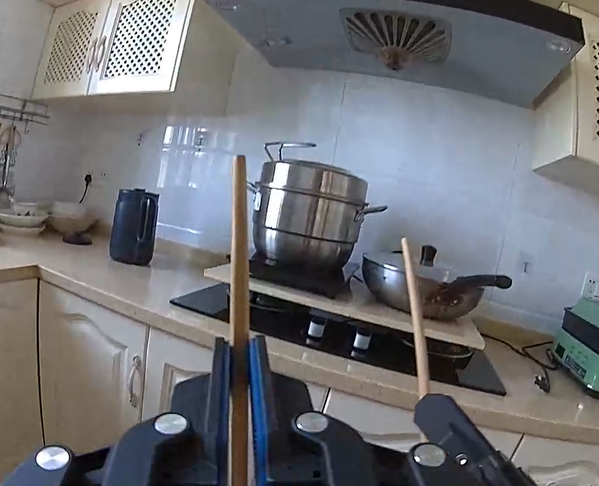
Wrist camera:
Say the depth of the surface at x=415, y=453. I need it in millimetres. 70
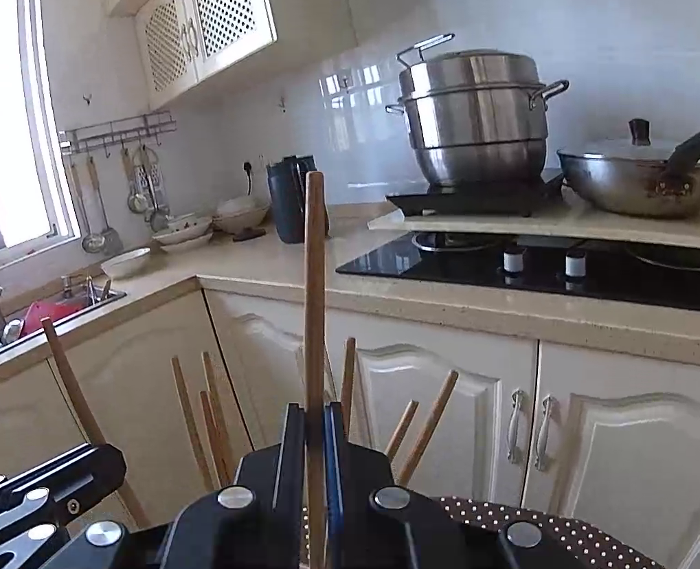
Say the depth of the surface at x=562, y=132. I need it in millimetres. 900
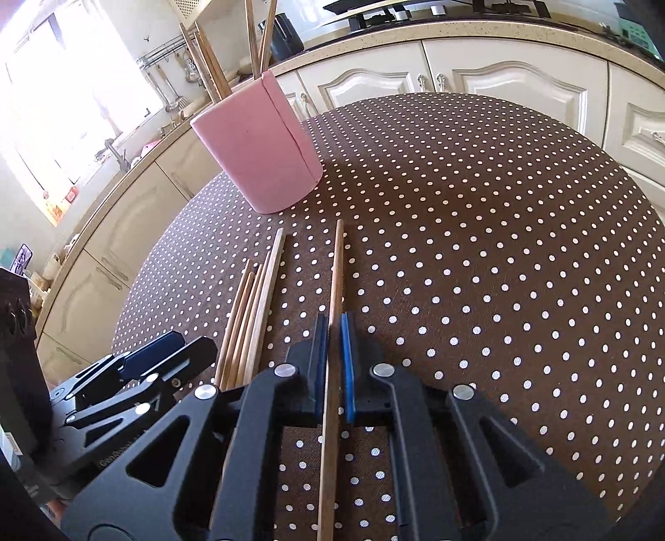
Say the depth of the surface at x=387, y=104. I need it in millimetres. 297
